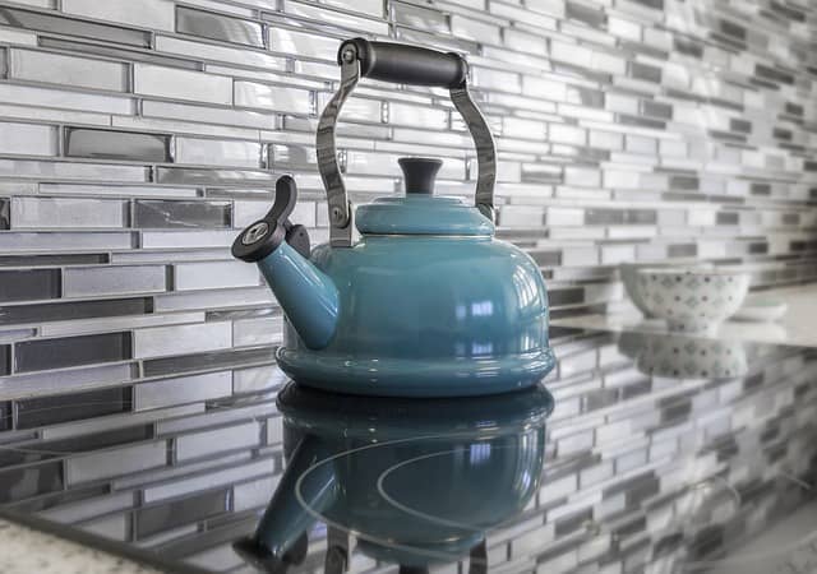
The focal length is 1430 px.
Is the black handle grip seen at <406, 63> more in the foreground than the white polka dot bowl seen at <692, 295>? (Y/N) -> Y
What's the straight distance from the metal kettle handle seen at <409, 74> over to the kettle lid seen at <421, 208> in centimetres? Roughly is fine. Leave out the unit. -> 11
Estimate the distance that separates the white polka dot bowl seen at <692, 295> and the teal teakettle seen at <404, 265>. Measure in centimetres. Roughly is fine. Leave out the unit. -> 65
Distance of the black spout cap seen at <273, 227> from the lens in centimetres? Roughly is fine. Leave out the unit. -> 106
